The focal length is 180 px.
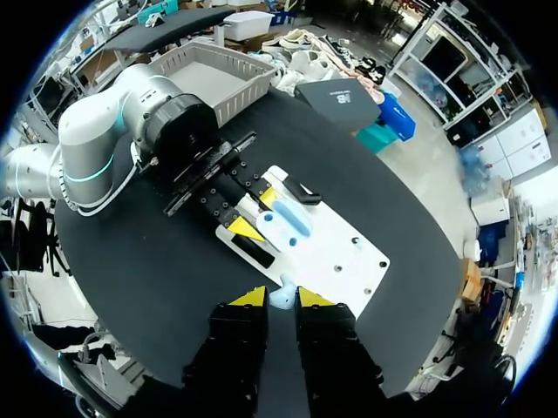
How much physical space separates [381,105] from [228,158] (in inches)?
47.60

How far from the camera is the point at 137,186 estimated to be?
11.04 inches

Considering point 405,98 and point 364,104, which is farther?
point 405,98

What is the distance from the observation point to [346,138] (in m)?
0.37

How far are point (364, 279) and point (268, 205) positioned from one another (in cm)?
24.1

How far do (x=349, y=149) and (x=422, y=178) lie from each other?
161.6 cm

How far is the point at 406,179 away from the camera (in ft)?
4.39

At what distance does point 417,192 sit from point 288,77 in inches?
56.73

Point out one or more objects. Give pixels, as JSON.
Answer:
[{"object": "earbud", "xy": [283, 295]}]

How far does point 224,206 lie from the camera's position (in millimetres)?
177

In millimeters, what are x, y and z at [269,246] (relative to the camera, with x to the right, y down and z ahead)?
(-21, 45, 291)

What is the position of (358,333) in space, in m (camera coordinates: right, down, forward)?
(0.150, 0.227, 0.290)

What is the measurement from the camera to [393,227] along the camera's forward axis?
34.4 cm

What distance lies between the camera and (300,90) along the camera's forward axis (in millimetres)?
535

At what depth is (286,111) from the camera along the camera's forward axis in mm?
362

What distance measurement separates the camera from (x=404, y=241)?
1.125 ft

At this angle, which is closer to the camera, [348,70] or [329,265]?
[329,265]

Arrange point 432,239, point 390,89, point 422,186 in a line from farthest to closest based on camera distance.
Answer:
point 422,186, point 390,89, point 432,239
